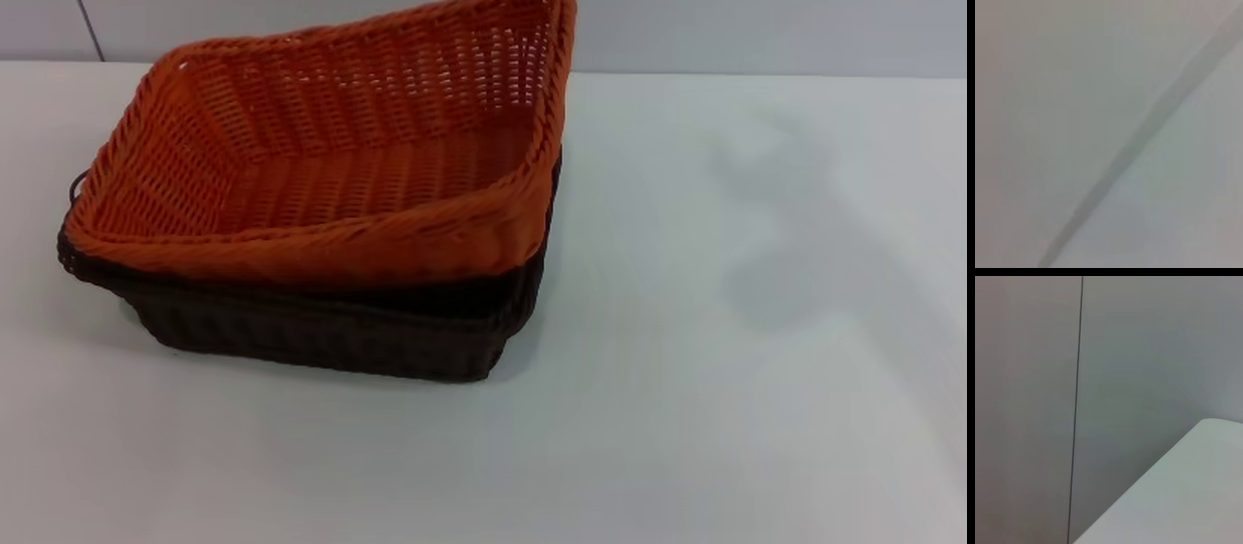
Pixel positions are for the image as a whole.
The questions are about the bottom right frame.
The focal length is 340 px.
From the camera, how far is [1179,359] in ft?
1.658

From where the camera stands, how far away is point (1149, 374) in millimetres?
531

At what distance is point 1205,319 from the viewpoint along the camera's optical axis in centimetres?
47.4

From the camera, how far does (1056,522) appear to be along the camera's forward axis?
709 mm

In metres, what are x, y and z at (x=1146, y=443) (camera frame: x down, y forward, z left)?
(0.057, 0.569, -0.063)

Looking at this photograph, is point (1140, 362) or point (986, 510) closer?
point (1140, 362)

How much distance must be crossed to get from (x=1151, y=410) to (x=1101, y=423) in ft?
0.313

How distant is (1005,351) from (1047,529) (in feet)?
1.251

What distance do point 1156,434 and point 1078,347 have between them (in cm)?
19.4

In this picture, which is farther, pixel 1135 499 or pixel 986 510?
pixel 986 510

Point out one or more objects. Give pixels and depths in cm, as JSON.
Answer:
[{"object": "wall", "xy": [1151, 349], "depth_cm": 51.8}]

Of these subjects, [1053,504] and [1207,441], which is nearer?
[1207,441]

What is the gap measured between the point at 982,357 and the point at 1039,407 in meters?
0.151

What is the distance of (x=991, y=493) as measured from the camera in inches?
30.11

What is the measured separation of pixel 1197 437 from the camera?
17.69 inches

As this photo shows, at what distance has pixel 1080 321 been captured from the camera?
55.3 cm

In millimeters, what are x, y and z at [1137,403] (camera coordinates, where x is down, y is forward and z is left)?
(-10, 554, -46)

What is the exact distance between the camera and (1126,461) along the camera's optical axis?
59.6 cm
